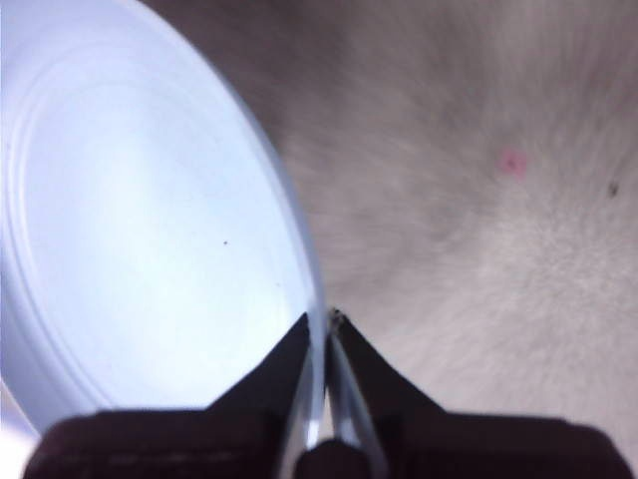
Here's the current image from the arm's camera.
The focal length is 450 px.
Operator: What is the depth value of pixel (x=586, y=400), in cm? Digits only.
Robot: 20
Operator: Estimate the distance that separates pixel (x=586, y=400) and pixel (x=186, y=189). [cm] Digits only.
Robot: 19
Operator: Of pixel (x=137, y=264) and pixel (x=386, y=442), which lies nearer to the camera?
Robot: pixel (x=386, y=442)
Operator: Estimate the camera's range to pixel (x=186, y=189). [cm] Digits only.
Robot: 16
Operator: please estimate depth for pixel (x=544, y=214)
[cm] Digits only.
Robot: 19
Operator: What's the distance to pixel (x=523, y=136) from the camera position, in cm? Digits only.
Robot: 18
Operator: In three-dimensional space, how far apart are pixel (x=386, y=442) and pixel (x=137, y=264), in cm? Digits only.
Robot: 15
